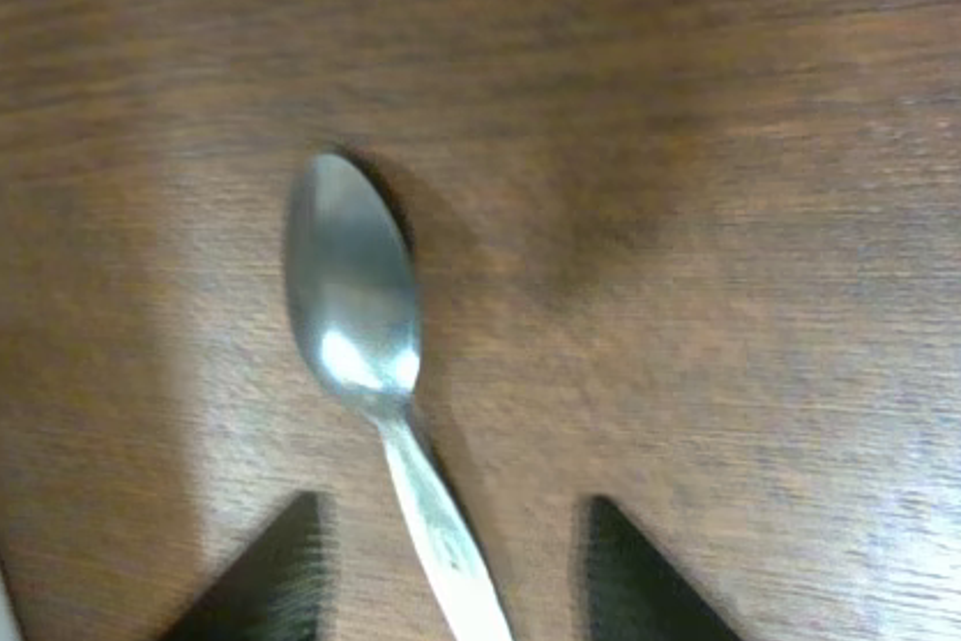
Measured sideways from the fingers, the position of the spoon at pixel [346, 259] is 1.7 centimetres left.
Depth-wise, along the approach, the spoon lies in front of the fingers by 4.5 centimetres.
